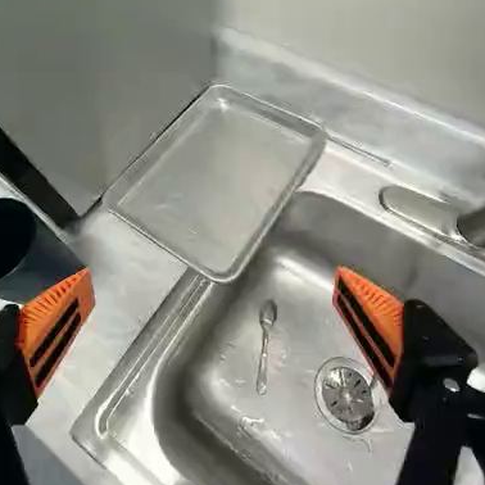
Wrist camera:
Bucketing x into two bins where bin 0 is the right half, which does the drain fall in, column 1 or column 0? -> column 0
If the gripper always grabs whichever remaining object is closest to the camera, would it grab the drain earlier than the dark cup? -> no
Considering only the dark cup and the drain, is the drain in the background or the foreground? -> the background
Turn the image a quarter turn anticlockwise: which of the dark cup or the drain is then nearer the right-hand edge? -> the drain
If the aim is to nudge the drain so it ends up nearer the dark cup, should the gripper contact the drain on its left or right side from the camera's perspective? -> right
